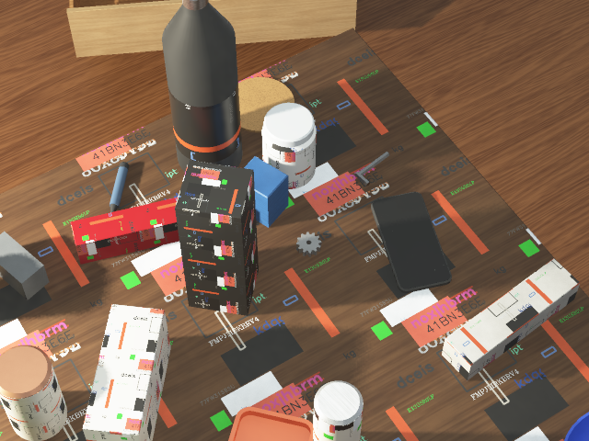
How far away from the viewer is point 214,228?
1412 mm

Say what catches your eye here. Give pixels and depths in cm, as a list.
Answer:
- box (510, 319): 151.4 cm
- block (20, 267): 155.8 cm

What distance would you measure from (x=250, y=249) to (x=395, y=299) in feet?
0.67

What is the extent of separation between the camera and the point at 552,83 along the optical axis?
2.98 meters

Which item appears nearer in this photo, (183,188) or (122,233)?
(183,188)

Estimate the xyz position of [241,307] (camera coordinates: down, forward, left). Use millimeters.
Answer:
(107, 1549, 65)

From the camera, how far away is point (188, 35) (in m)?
1.47

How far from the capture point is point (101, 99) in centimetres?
295.7

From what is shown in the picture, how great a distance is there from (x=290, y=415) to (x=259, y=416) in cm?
3.8

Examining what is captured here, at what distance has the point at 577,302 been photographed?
1575mm

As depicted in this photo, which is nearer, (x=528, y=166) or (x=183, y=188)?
(x=183, y=188)

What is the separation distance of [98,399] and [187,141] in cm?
38.2

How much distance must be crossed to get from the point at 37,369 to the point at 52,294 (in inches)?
8.24

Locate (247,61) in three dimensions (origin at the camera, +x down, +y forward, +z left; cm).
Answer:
(-38.2, 302.2, 11.3)

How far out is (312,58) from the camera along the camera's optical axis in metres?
1.80

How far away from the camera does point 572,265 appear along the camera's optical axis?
269.8 centimetres

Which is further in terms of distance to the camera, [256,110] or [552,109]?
[552,109]

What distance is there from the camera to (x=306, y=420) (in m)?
1.47
